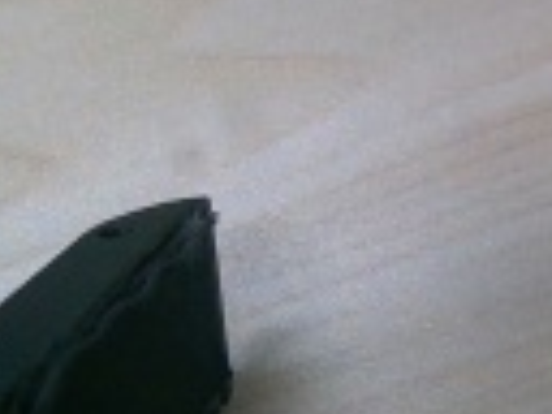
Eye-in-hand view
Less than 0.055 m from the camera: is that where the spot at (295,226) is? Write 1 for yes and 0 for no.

0

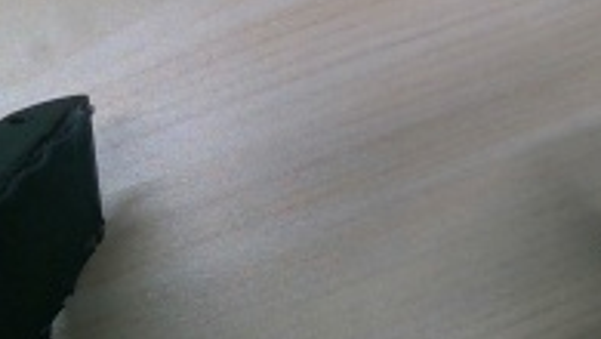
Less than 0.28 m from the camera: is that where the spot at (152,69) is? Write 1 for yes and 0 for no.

1

